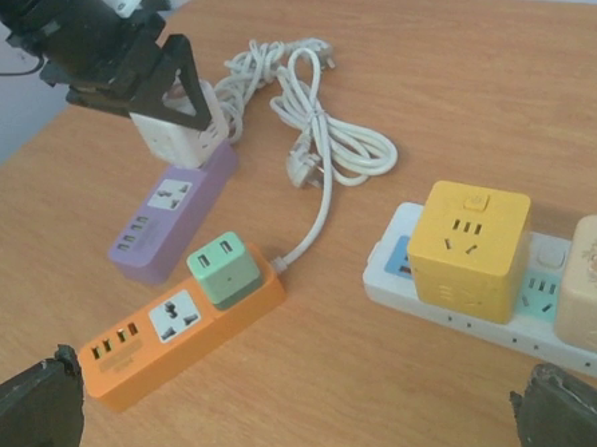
Question: does pixel column 27, row 359 exceed 0.21 m in distance from the camera
Yes or no?
Answer: yes

Question: does pixel column 249, row 129 exceed 1 m in distance from the camera
Yes or no?
Answer: no

Question: does pixel column 533, row 74 exceed 0.3 m in distance from the camera
Yes or no?
Answer: yes

Question: does pixel column 536, row 347 exceed 0.8 m in distance from the camera
Yes or no?
Answer: no

Question: does pixel column 212, row 348 exceed 0.99 m in distance from the camera
Yes or no?
Answer: no

Question: does pixel column 495, row 423 exceed 0.22 m in distance from the camera
Yes or no?
Answer: yes

Question: What is the Euclidean distance between pixel column 495, row 423 and pixel column 27, row 359?
Answer: Roughly 0.373 m.

